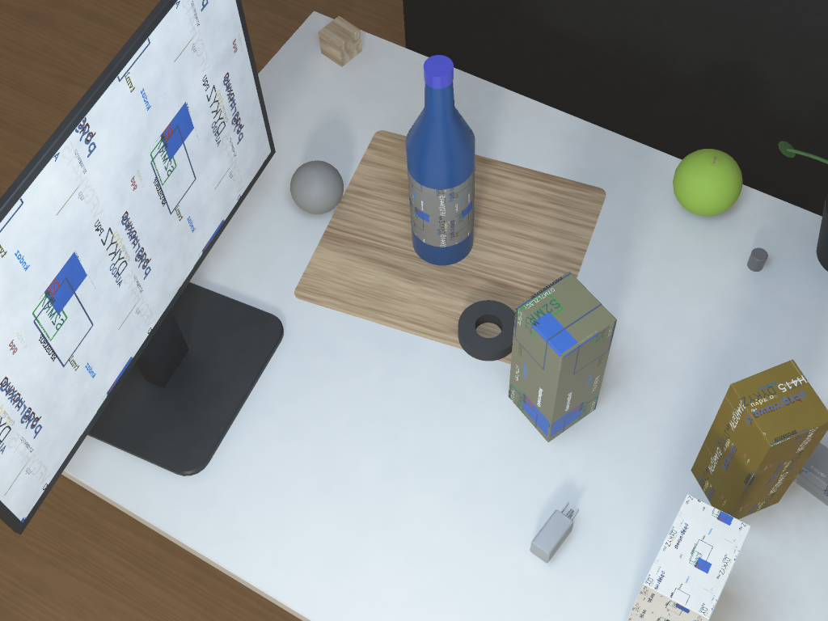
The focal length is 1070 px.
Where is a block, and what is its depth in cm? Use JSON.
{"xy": [340, 41], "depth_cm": 145.6}
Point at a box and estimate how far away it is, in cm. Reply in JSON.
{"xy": [690, 565], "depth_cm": 93.5}
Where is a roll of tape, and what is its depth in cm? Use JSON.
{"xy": [480, 343], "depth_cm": 122.7}
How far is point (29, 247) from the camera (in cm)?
87.8
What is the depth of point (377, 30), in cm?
240.4
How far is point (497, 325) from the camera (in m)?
1.259
